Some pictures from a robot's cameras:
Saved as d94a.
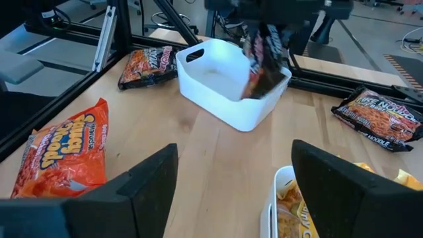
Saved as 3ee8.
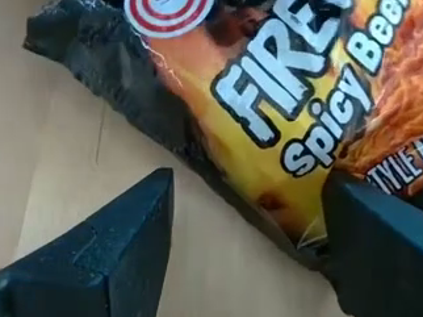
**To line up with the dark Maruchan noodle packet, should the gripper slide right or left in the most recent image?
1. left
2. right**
2

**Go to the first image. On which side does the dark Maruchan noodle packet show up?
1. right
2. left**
1

